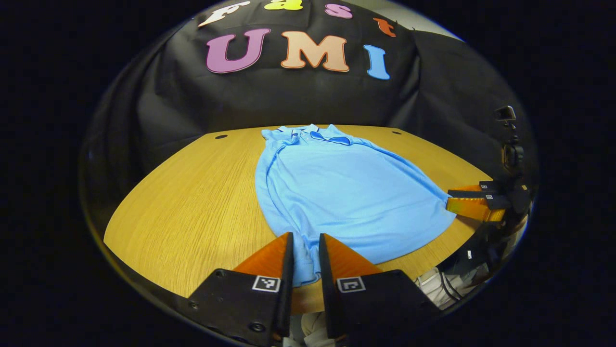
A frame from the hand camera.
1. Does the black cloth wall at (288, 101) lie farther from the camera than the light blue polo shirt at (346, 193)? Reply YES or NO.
YES
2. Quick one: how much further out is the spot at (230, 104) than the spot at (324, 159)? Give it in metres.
about 0.234 metres
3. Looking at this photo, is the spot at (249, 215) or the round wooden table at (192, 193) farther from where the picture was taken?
the round wooden table at (192, 193)
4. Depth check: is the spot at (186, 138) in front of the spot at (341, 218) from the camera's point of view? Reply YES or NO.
NO
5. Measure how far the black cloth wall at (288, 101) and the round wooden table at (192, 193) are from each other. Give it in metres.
about 0.595 metres
